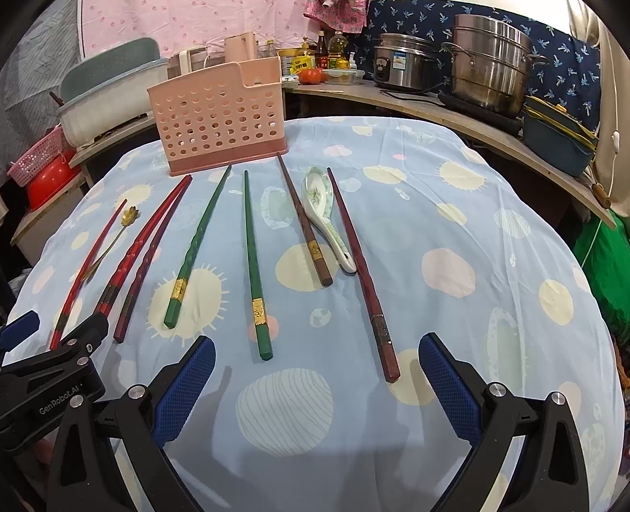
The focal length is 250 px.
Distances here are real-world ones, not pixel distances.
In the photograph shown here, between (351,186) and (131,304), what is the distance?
0.766 feet

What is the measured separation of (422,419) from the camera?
9.8 cm

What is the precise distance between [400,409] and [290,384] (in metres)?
0.059

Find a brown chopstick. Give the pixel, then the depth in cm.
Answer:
(306,222), 21.2 cm

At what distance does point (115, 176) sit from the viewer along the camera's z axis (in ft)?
1.150

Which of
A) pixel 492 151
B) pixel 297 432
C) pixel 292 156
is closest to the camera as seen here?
pixel 297 432

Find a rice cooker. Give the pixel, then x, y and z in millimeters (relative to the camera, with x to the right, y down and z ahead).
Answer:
(402, 66), at (322, -720, 707)

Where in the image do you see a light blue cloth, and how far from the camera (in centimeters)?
(459,238), 19.3 centimeters

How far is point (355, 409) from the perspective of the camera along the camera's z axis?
0.107m

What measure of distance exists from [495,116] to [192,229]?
79.6 cm

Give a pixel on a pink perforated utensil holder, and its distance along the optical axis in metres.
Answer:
(225, 120), 0.284 metres

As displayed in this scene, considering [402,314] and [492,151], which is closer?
[402,314]

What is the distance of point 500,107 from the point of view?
497 mm

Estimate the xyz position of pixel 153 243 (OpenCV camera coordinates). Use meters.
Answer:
(-0.153, -0.013, 0.205)

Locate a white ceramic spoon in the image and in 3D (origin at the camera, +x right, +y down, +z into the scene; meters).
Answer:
(326, 216), at (0.010, -0.033, 0.210)

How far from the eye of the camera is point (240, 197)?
0.253 metres

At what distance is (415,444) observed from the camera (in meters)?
0.090

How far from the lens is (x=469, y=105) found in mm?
549

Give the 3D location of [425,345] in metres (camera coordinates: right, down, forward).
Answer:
(0.051, 0.041, 0.103)

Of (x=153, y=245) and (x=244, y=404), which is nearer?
(x=244, y=404)

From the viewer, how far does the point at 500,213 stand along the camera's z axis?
0.219m

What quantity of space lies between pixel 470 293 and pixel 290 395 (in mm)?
136
